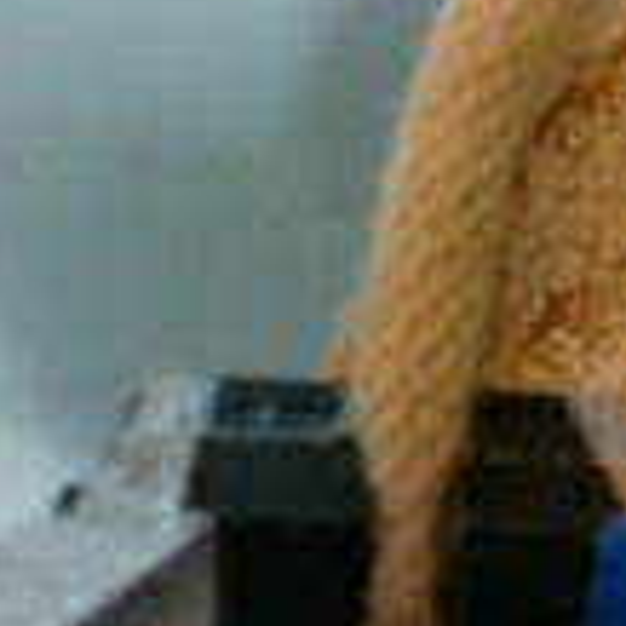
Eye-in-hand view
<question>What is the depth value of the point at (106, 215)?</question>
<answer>11cm.</answer>
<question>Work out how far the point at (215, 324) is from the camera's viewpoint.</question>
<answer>11cm.</answer>
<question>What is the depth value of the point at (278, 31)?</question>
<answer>11cm.</answer>
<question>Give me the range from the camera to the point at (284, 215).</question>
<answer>11cm.</answer>
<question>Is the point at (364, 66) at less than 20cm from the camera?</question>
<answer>Yes.</answer>
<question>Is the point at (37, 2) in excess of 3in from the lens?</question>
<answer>Yes.</answer>
